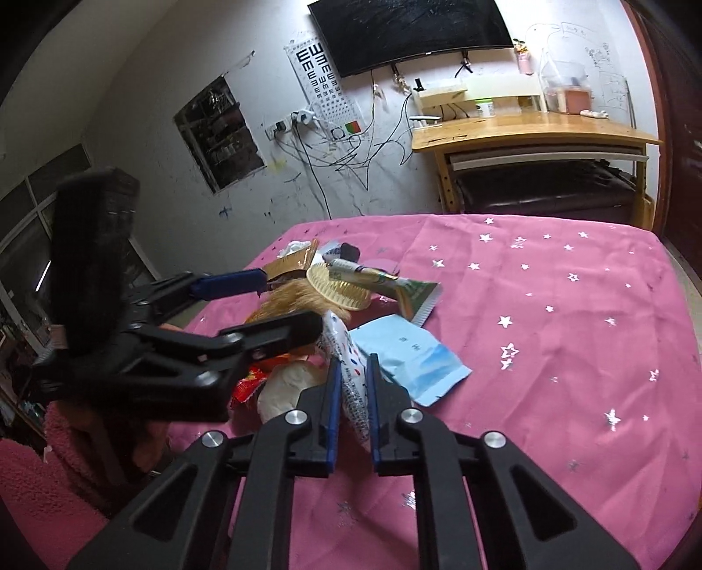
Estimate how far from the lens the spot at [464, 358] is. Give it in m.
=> 0.167
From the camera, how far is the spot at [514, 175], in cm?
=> 96.4
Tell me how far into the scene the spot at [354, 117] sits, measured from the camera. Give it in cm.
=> 127.6
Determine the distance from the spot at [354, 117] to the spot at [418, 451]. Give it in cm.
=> 161.7
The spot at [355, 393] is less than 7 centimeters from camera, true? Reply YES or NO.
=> NO
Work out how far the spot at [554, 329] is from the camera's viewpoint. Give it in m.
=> 0.151
